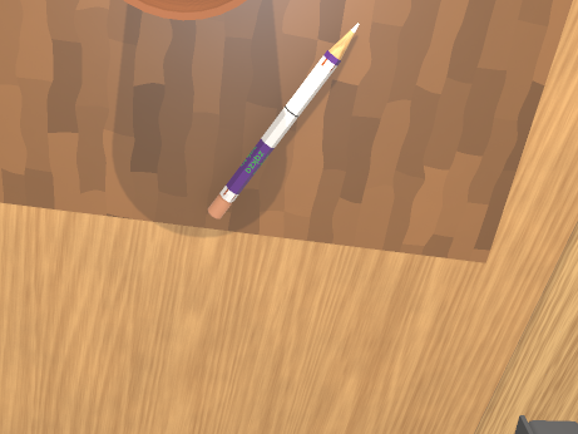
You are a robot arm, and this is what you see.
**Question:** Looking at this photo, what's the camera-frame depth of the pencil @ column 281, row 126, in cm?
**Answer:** That's 35.4 cm.

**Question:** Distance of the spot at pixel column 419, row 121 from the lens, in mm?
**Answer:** Roughly 365 mm.

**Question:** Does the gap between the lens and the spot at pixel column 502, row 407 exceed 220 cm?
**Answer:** No

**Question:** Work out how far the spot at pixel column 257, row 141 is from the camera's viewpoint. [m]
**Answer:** 0.367 m, roughly.

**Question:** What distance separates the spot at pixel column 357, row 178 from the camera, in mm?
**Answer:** Roughly 379 mm from the viewpoint.

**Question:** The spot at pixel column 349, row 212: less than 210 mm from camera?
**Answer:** No

